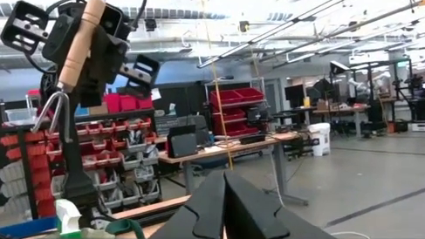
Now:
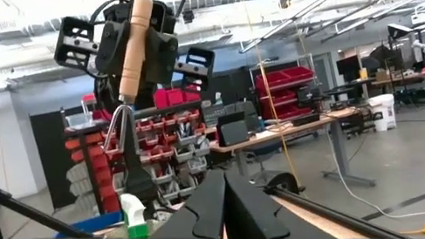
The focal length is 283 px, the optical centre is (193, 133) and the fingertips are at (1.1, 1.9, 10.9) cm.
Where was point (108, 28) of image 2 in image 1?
[61, 19]
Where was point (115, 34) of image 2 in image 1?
[67, 26]
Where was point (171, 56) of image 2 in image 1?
[118, 59]
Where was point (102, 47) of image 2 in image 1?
[52, 36]
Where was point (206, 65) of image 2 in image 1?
[151, 74]
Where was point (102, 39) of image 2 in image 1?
[53, 29]
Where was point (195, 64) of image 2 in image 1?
[140, 71]
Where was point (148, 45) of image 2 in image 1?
[95, 43]
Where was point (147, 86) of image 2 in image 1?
[91, 84]
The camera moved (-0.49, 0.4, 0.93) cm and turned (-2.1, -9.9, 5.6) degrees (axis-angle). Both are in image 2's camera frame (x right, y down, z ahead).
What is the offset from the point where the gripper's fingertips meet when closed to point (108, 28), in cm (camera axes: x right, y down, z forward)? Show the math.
Same point in image 1: (61, 19)
Lens distortion: small
Without the rotation = (61, 19) rotated by (2.1, 9.9, -5.6) degrees = (105, 25)
Parallax in x = 105 - 108 = -3 px, too small to triangulate
Depth by eye ≈ 31.3 cm
Right of the camera = (x - centre x) × depth / focal length = (108 - 193) × 31.3 / 283 = -9.4 cm
Down from the camera = (y - centre y) × depth / focal length = (28 - 133) × 31.3 / 283 = -11.6 cm
From the fingertips = (right, down, depth) - fingertips = (-9.4, -11.6, 31.3) - (1.1, 1.9, 10.9) = (-10.5, -13.5, 20.4) cm
Is that point where the fingertips would close? no
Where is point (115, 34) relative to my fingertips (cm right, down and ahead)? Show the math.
Same point in image 1: (67, 26)
Lens distortion: small
Without the rotation = (67, 26) rotated by (2.1, 9.9, -5.6) degrees = (111, 31)
Parallax in x = 111 - 115 = -4 px, too small to triangulate
Depth by eye ≈ 30.6 cm
Right of the camera = (x - centre x) × depth / focal length = (115 - 193) × 30.6 / 283 = -8.4 cm
Down from the camera = (y - centre y) × depth / focal length = (34 - 133) × 30.6 / 283 = -10.7 cm
From the fingertips = (right, down, depth) - fingertips = (-8.4, -10.7, 30.6) - (1.1, 1.9, 10.9) = (-9.5, -12.6, 19.7) cm
Is that point where the fingertips would close? no
